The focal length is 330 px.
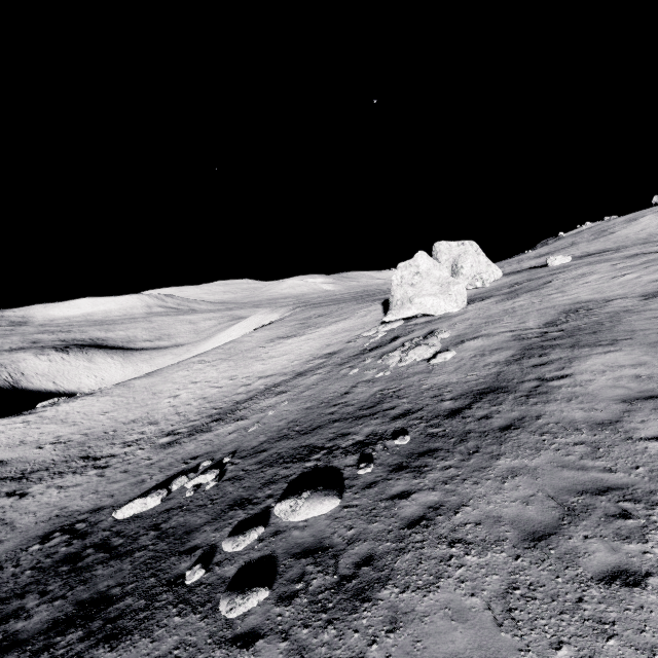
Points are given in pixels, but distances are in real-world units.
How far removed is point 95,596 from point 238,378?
26344 mm

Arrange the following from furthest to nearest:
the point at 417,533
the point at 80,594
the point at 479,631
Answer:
the point at 80,594 → the point at 417,533 → the point at 479,631

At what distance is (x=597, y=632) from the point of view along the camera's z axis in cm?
412

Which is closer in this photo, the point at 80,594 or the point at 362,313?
the point at 80,594

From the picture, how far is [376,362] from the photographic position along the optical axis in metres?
21.5

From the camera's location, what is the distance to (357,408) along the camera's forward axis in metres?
15.3

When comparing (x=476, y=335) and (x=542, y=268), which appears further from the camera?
(x=542, y=268)

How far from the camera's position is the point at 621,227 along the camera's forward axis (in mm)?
63188

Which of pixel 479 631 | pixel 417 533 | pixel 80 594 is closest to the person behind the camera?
pixel 479 631

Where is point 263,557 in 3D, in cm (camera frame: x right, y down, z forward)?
(-151, 530, 762)

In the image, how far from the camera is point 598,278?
2352 cm

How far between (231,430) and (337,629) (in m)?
16.6

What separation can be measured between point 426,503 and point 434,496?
0.93 feet

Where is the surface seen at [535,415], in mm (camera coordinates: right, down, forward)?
(5889, 2482, 9398)

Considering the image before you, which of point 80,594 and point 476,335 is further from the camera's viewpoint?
point 476,335

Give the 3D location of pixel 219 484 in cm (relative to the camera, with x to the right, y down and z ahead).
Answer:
(-431, 613, 1294)

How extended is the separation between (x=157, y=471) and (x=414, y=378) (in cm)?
1467

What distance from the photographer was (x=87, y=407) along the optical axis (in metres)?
37.2

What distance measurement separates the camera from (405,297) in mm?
29203

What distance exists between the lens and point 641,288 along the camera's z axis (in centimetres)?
1884

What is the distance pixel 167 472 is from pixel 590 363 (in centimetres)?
1946

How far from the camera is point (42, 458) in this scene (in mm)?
26969

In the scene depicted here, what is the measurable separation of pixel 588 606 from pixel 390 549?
3126 millimetres
